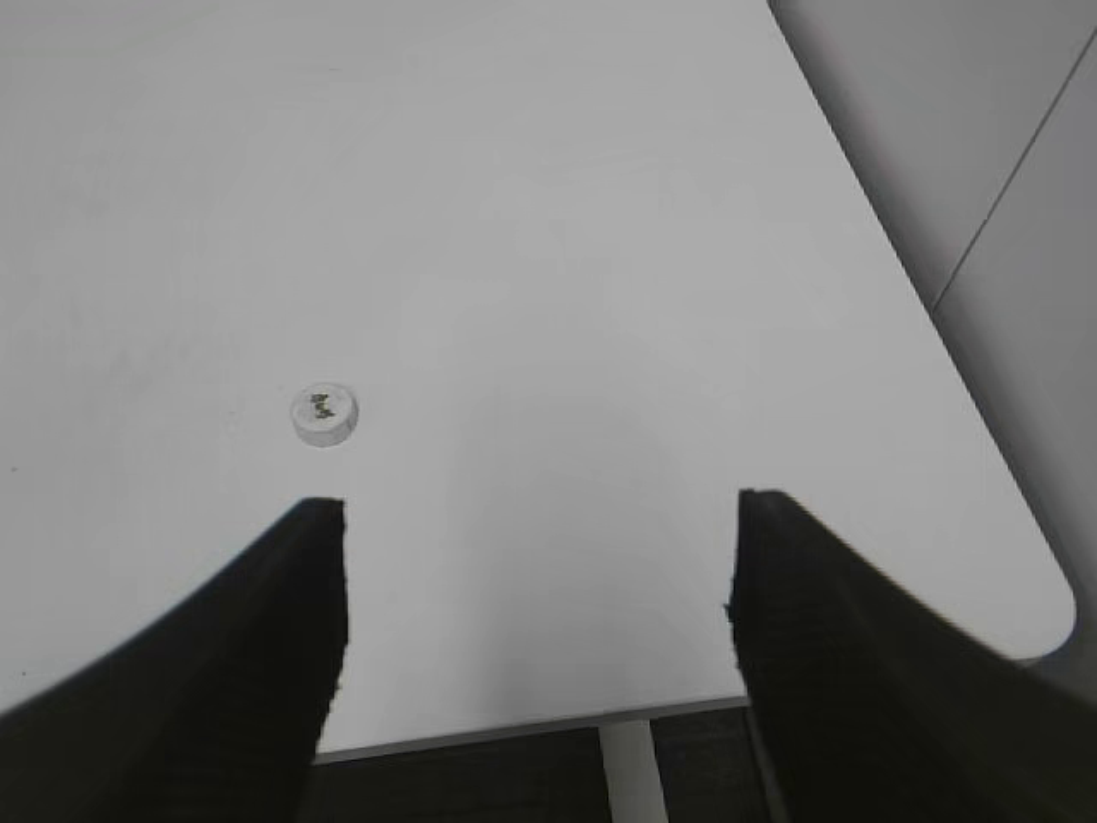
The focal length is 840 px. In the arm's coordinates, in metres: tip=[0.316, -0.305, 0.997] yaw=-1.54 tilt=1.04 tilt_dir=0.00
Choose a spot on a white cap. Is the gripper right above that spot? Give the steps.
White cap: pixel (326, 410)
Where the gripper would land: (502, 818)
Error right in the picture ≈ -0.086 m
Error up in the picture ≈ 0.171 m
Picture right, in the arm's axes = (cos(yaw), sin(yaw)) = (cos(-1.54), sin(-1.54)) = (0.031, -1.000)
Picture up, in the arm's axes = (-sin(yaw), cos(yaw)) = (1.000, 0.031)
Move = error right · picture right + error up · picture up = -0.086 · (0.031, -1.000) + 0.171 · (1.000, 0.031) = (0.168, 0.091) m
Goal = tip + move = (0.316, -0.305) + (0.168, 0.091) = (0.484, -0.214) m
Length of the move = √(0.168² + 0.091²) = 0.191 m
Lined up (within 0.02 m)? 0.191 ≥ 0.02, so no
